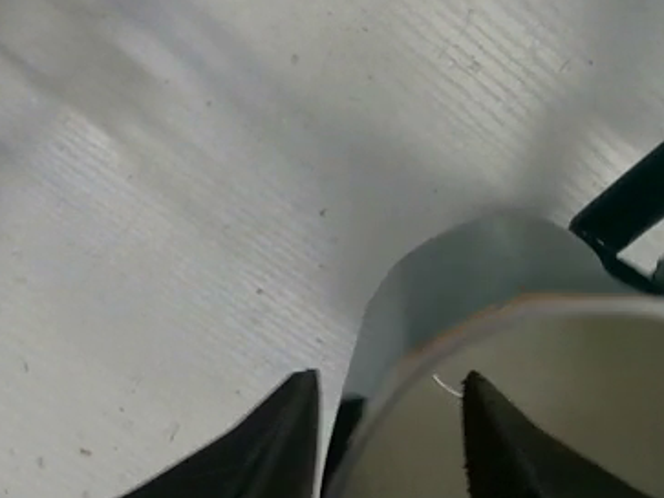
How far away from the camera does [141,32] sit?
20.5cm

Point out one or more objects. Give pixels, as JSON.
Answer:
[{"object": "dark green mug", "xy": [580, 370]}]

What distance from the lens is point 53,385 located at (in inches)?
9.18

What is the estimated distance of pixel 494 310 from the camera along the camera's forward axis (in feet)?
0.368

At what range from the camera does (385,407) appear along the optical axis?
111 millimetres

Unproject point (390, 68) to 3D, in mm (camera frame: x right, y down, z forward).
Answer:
(17, -50, 202)

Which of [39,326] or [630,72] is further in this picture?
[39,326]

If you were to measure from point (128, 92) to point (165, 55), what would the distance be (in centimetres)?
1.5

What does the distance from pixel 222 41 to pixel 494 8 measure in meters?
0.076

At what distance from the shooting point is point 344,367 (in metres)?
0.224

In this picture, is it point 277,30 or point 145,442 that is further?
point 145,442

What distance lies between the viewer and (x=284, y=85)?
0.673 ft

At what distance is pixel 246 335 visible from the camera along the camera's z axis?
0.735 feet

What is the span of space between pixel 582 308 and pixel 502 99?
0.351ft

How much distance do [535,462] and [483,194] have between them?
13.0 centimetres

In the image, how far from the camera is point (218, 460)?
0.300 feet

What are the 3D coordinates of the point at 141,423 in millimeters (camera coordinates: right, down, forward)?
(-61, 56, 234)

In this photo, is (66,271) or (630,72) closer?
(630,72)
